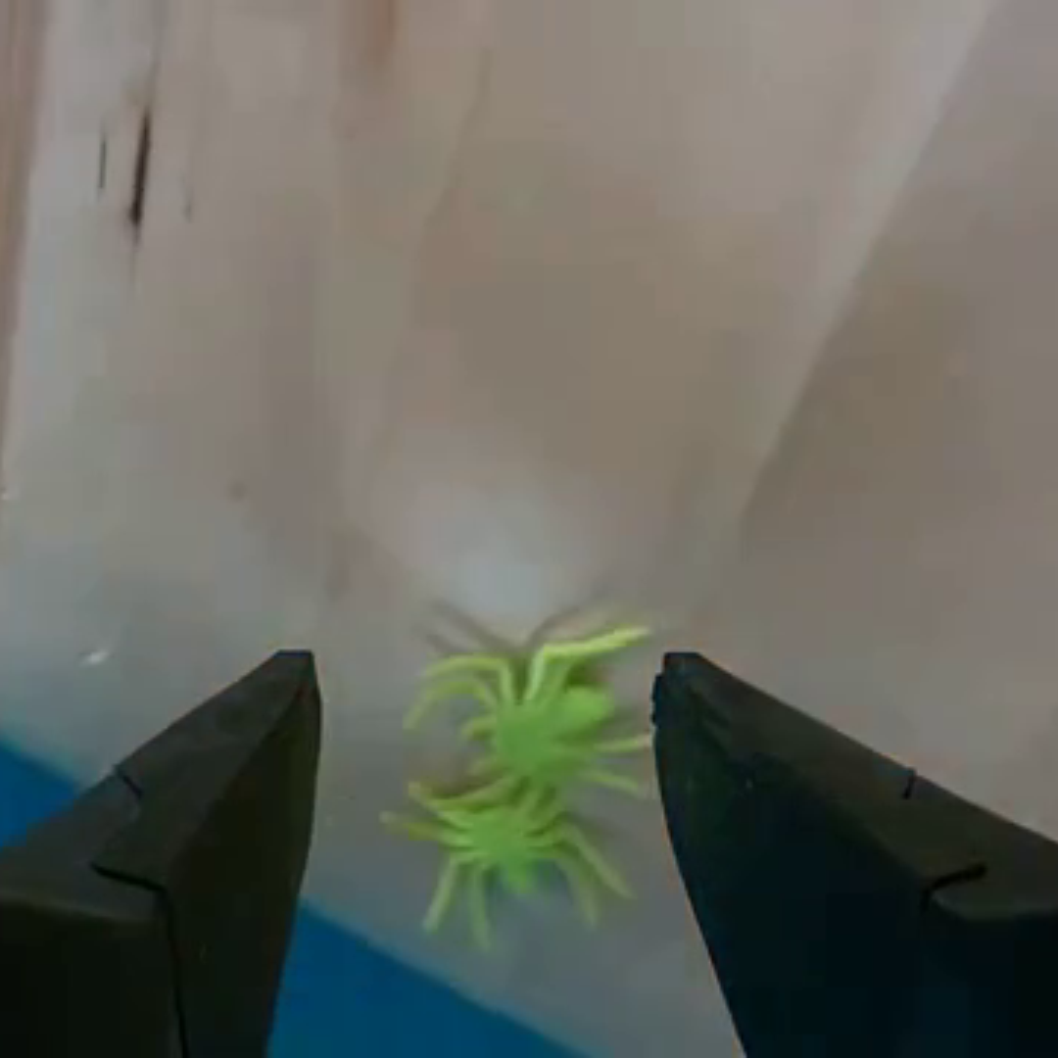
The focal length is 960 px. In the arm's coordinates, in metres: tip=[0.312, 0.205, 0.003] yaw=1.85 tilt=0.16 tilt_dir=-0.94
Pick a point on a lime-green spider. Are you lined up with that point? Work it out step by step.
Lime-green spider: pixel (504, 839)
Going straight down, the gripper lands at: (503, 648)
Offset right in the image ≈ 0.000 m
Offset up in the image ≈ -0.031 m
Image right, in the arm's axes = (cos(yaw), sin(yaw)) = (cos(1.85), sin(1.85)) = (-0.276, 0.961)
Image up, in the arm's axes = (-sin(yaw), cos(yaw)) = (-0.961, -0.276)
Move = offset right × image right + offset up × image up = 0.000 × (-0.276, 0.961) + (-0.031) × (-0.961, -0.276) = (0.030, 0.009) m
Target = tip + move = (0.312, 0.205) + (0.030, 0.009) = (0.342, 0.214) m
Distance to move = √(0.030² + 0.009²) = 0.031 m
Lined up (within 0.02 m)? 0.031 ≥ 0.02, so no
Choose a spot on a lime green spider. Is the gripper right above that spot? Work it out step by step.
Lime green spider: pixel (542, 700)
Going straight down, the gripper lands at: (503, 648)
Offset right in the image ≈ 0.005 m
Offset up in the image ≈ -0.008 m
Image right, in the arm's axes = (cos(yaw), sin(yaw)) = (cos(1.85), sin(1.85)) = (-0.276, 0.961)
Image up, in the arm's axes = (-sin(yaw), cos(yaw)) = (-0.961, -0.276)
Move = offset right × image right + offset up × image up = 0.005 × (-0.276, 0.961) + (-0.008) × (-0.961, -0.276) = (0.006, 0.007) m
Target = tip + move = (0.312, 0.205) + (0.006, 0.007) = (0.318, 0.212) m
Distance to move = √(0.006² + 0.007²) = 0.009 m
Lined up (within 0.02 m)? 0.009 < 0.02, so yes
